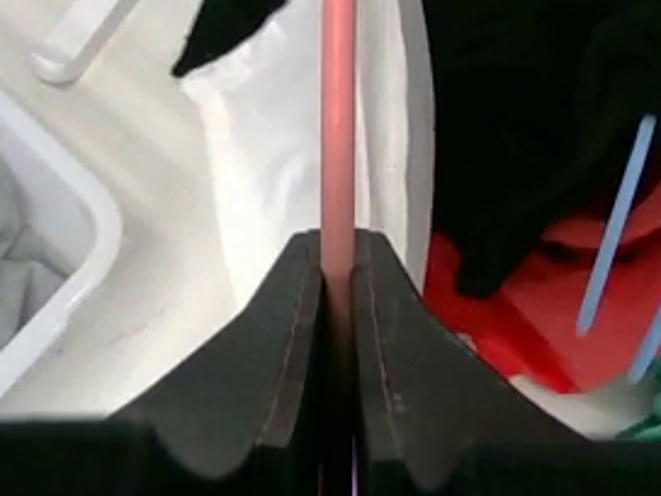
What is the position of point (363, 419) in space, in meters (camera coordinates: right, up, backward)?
(0.003, -0.014, -0.080)

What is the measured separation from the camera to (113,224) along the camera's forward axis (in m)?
0.50

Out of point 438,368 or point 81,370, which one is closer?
point 438,368

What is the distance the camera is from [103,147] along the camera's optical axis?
0.64m

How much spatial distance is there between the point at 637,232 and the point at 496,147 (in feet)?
0.72

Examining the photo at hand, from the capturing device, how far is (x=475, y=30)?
0.57m

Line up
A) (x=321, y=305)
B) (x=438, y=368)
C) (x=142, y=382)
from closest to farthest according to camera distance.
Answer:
(x=438, y=368), (x=321, y=305), (x=142, y=382)

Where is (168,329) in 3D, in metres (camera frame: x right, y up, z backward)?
(-0.099, -0.049, -0.590)

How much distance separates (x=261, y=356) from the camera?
96mm

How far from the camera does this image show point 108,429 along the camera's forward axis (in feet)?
0.12

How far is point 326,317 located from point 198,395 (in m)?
0.04

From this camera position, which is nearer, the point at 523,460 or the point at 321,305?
the point at 523,460

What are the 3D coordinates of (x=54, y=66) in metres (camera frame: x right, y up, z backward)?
(-0.189, 0.124, -0.644)

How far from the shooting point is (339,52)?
0.12 m

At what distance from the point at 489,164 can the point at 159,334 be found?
0.23 meters

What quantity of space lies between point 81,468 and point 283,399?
0.05 meters

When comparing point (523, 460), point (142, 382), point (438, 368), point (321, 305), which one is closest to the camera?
point (523, 460)

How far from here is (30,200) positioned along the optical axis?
24.04 inches

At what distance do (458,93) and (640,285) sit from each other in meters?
0.24

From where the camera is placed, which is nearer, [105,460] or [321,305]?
[105,460]

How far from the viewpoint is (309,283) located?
0.12m

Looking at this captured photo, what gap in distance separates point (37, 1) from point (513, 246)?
42.2 centimetres

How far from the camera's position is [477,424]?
0.259ft
